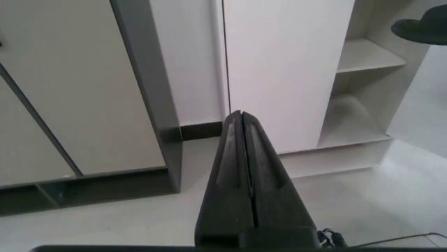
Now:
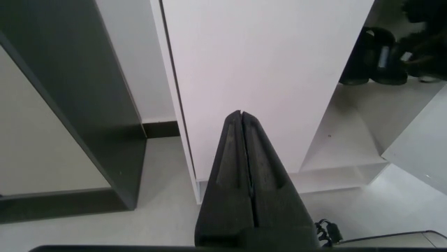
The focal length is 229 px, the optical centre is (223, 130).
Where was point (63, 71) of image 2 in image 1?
[145, 69]
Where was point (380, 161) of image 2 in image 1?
[385, 138]
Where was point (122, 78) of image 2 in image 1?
[168, 86]
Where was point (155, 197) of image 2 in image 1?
[195, 184]
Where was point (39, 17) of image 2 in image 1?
[136, 33]
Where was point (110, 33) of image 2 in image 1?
[162, 51]
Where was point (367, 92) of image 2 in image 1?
[366, 86]
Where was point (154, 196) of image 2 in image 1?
[194, 183]
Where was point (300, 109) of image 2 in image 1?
[313, 88]
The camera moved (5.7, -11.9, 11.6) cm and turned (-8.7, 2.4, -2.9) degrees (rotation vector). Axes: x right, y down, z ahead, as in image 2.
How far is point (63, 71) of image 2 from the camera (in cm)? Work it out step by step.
Match in image 1: (145, 69)
Lens distortion: small
With the camera's turn undone = (145, 69) rotated by (8.7, -2.4, 2.9) degrees = (134, 24)
Shift in x = 134 - 63 = 71 px
Pixels from centre = 134 - 223 = -89 px
Depth = (focal length × move right - pixels from centre × move ahead) / shift = (229 × 5.7 - (-89) × 11.6) / 71 = (1305.3 - (-1032.4)) / 71 = 2337.7 / 71 = 32.9 cm
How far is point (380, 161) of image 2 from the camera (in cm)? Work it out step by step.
Match in image 1: (385, 138)
Lens distortion: small
With the camera's turn undone = (385, 138) rotated by (8.7, -2.4, 2.9) degrees = (372, 111)
Shift in y = 111 - 161 = -50 px
Pixels from centre = 111 - 130 = -19 px
Depth = (focal length × move down - pixels from centre × move ahead) / shift = (229 × (-11.9) - (-19) × 11.6) / (-50) = (-2725.1 - (-220.4)) / (-50) = -2504.7 / (-50) = 50.1 cm
